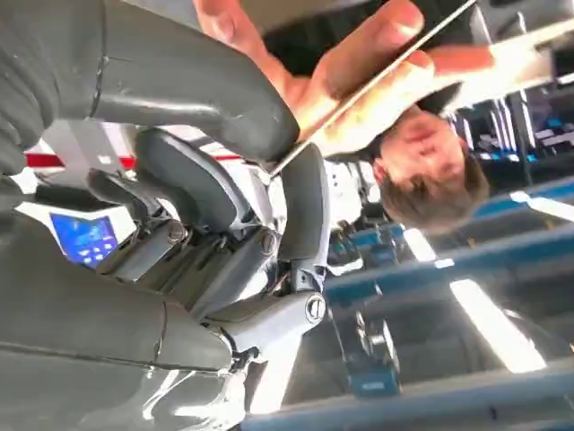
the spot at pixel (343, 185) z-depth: 1.95 meters
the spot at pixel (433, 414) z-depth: 2.09 meters
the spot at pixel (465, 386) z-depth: 2.06 meters
